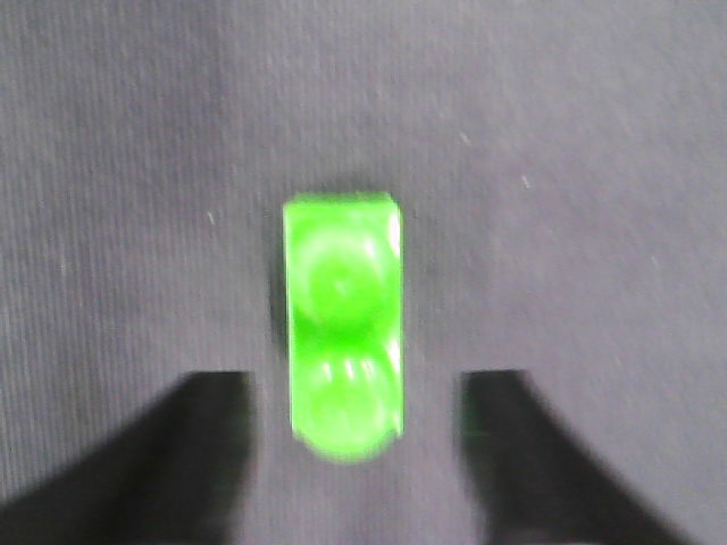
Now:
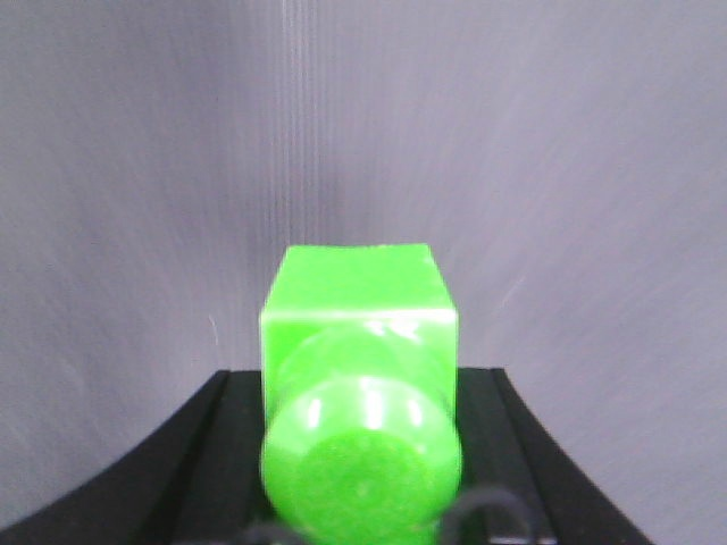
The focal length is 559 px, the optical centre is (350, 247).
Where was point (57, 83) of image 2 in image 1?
out of view
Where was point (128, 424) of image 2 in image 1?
[126, 311]
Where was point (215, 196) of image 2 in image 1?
[213, 56]
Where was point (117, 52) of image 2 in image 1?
out of view
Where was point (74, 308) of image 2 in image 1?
[60, 184]
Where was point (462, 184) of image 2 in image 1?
[499, 43]
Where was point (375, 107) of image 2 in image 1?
out of view
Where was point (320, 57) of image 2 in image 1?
out of view
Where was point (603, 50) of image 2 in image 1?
out of view
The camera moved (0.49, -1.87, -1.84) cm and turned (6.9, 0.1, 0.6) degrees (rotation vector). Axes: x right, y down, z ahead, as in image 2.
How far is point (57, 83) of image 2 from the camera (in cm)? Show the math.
Same point in image 1: out of view, so can't triangulate
Depth ≈ 18.9 cm
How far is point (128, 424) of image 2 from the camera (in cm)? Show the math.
Same point in image 1: (126, 311)
Lens distortion: small
Without the rotation = (126, 311) rotated by (-6.9, -0.1, -0.6) degrees = (121, 383)
Disparity in y = 383 - 424 = -41 px
Pixels from centre = 383 - 247 = 136 px
Depth = (focal length · move down - pixels from centre · move ahead) / disparity = (559 · (-1.87) - 136 · (-1.84)) / (-41) = (-1045.33 - (-250.24)) / (-41) = -795.09 / (-41) = 19.4 cm
